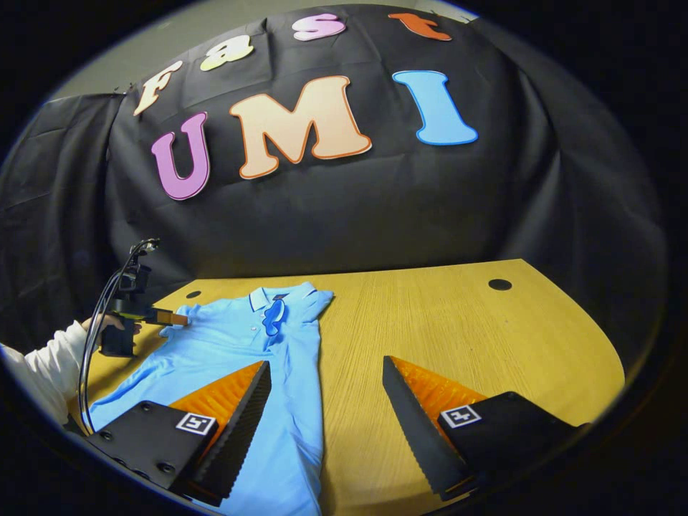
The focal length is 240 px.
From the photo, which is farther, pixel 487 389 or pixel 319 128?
pixel 319 128

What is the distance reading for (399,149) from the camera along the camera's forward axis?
1.597 ft

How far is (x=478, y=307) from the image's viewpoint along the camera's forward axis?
1.175 ft

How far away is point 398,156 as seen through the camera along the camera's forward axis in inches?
19.42

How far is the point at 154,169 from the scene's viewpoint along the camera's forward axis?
1.781 ft

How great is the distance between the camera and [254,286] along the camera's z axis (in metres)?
0.60

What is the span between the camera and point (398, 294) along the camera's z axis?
464 millimetres

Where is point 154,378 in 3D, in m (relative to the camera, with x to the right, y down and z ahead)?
(-0.311, 0.229, 0.228)

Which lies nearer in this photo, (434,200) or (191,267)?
(434,200)

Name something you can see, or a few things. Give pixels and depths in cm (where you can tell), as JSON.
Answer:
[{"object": "white sleeve", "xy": [49, 369]}, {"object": "shirt", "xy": [239, 344], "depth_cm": 33.9}, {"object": "table", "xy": [497, 344], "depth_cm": 26.0}]

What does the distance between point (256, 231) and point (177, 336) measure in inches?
15.21

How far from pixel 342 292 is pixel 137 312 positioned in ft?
1.42

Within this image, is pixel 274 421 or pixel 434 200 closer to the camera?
pixel 274 421

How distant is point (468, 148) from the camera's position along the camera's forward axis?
45.4 cm

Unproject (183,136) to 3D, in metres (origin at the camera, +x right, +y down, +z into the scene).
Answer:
(-0.498, -0.452, 0.497)

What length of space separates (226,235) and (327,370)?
54.7 centimetres

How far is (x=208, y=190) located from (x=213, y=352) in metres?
0.52

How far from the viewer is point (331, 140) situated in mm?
504
